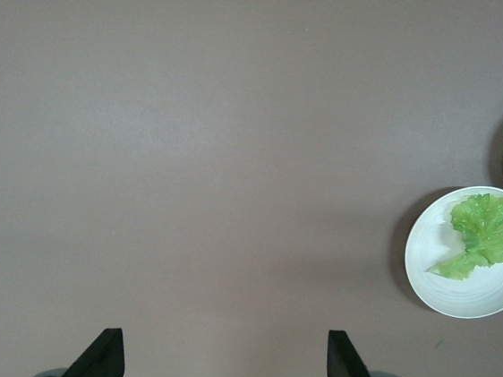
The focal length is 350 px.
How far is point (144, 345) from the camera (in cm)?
64.8
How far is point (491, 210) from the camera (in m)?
0.565
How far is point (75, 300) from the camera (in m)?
0.639
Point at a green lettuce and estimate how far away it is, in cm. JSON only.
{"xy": [488, 226], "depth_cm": 57.0}
